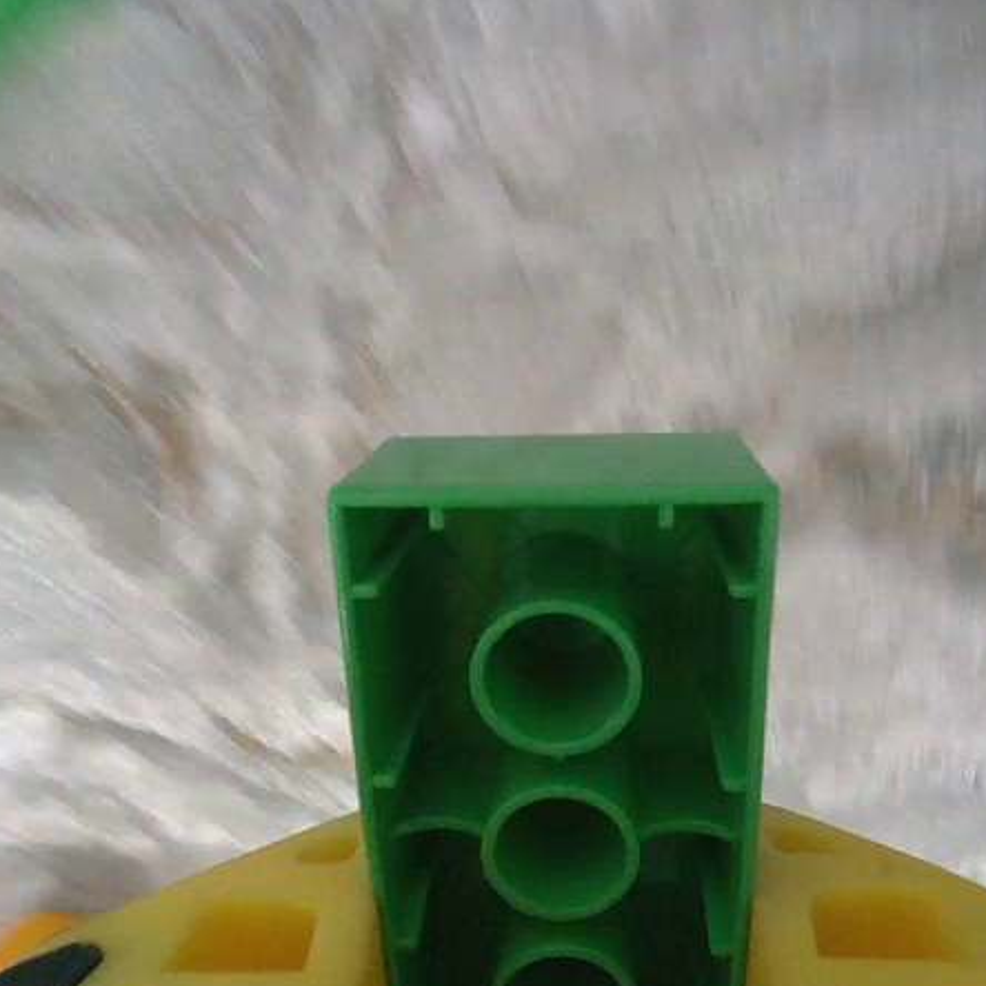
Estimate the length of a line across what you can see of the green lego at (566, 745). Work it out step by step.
Actual size ≈ 3.2 cm
Edge pixels: (356, 745), (760, 745)
Size in pixels = 760 - 356 = 404 px
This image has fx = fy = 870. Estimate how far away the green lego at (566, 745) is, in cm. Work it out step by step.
Depth = focal length × actual size / size in pixels = 870 × 3.2 / 404 = 6.9 cm
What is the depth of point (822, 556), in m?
0.182
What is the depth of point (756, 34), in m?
0.180
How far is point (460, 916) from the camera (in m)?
0.087
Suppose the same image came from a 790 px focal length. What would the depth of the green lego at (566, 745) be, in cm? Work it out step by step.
Depth = focal length × actual size / size in pixels = 790 × 3.2 / 404 = 6.3 cm
